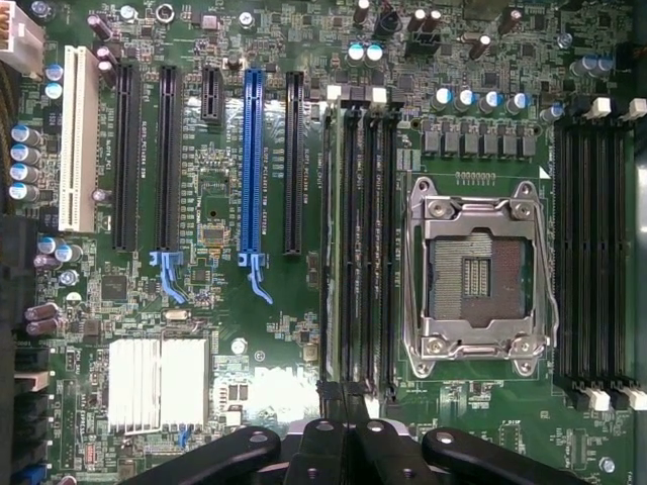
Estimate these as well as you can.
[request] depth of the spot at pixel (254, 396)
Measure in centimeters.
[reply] roughly 20.0 centimeters
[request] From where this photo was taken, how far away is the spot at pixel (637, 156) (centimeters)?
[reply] roughly 21.6 centimeters
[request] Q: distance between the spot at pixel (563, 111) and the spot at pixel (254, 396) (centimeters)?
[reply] roughly 22.1 centimeters
